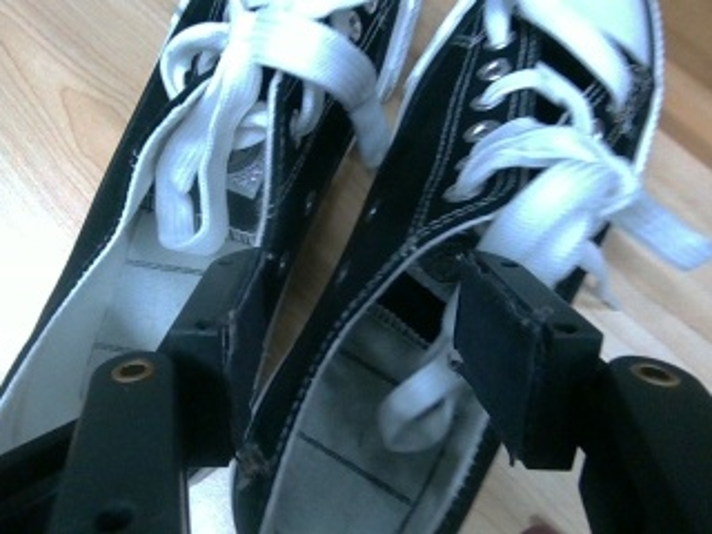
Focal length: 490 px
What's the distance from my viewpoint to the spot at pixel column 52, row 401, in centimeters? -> 12.9 cm.
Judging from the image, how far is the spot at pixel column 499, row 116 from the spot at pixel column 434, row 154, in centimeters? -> 2.2 cm.
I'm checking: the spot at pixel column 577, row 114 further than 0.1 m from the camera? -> Yes.
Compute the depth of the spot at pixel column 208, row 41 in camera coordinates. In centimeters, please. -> 12.4 cm.
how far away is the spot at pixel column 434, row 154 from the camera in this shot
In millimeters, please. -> 146 mm.
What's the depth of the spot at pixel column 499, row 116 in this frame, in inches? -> 5.8 in.
